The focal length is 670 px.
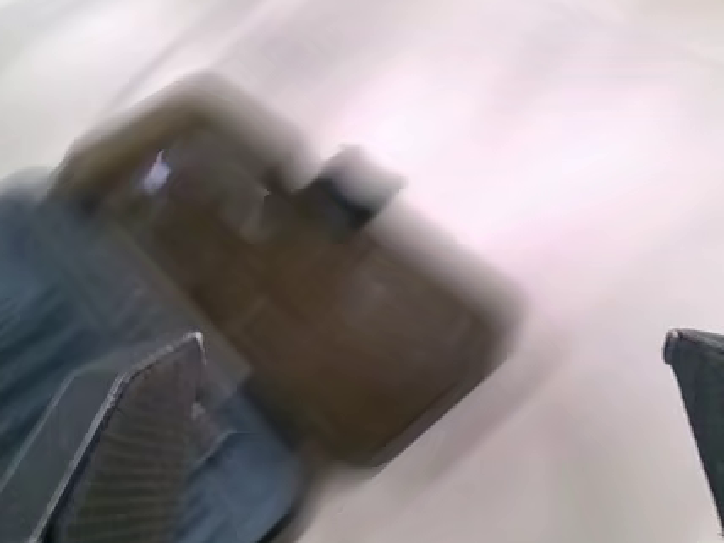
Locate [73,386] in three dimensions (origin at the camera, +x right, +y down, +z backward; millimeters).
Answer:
(-32, 13, -73)

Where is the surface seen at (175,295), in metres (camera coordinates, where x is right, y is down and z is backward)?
(-0.066, 0.008, -0.234)

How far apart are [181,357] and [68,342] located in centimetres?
14.9

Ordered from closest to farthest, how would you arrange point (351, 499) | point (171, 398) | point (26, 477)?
1. point (26, 477)
2. point (171, 398)
3. point (351, 499)

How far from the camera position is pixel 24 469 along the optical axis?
61 mm

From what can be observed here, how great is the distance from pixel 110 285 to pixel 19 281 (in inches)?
1.50

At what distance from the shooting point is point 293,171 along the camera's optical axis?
0.27 meters

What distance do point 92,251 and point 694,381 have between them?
0.704ft

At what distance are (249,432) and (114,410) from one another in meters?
0.13

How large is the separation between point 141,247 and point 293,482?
0.379ft

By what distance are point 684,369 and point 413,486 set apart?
103 millimetres

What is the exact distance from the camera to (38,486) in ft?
0.19

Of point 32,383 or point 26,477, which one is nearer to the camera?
point 26,477

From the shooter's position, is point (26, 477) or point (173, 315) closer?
point (26, 477)

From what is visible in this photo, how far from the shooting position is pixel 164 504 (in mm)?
81

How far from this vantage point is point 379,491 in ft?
0.61

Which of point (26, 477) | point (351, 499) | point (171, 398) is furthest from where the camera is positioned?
point (351, 499)

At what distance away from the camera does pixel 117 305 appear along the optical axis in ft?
0.76

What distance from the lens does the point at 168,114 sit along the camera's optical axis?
0.30 m

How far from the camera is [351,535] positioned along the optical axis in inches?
6.99

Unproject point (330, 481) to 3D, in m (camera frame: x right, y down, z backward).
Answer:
(-0.009, 0.060, -0.188)

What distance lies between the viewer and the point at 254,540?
0.560ft
